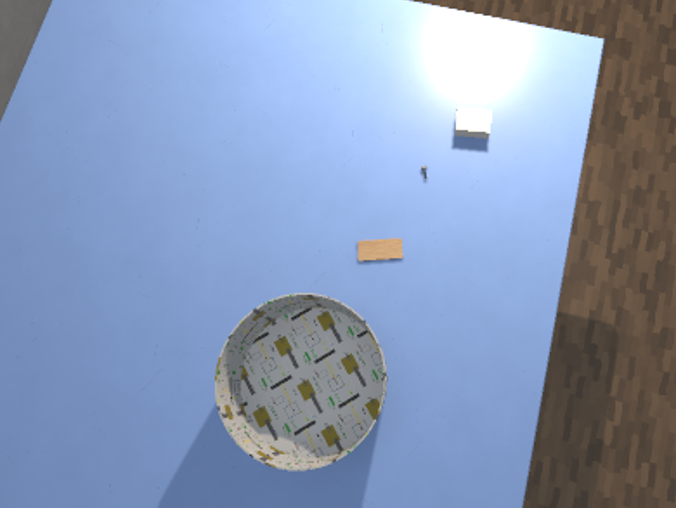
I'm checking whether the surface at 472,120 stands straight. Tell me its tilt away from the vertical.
approx. 89°
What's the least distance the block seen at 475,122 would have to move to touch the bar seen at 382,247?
approx. 0.196 meters
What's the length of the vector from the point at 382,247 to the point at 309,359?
approx. 0.205 meters
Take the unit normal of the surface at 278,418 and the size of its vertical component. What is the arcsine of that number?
approx. 90°
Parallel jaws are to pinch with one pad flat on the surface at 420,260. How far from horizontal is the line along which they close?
approx. 90°
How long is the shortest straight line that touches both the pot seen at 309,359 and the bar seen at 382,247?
approx. 0.082 meters
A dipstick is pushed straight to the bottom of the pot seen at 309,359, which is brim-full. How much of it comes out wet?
approx. 0.116 meters
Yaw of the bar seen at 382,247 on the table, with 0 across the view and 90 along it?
approx. 2°
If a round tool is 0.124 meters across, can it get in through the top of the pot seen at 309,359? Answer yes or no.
yes
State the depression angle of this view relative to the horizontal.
approx. 77°
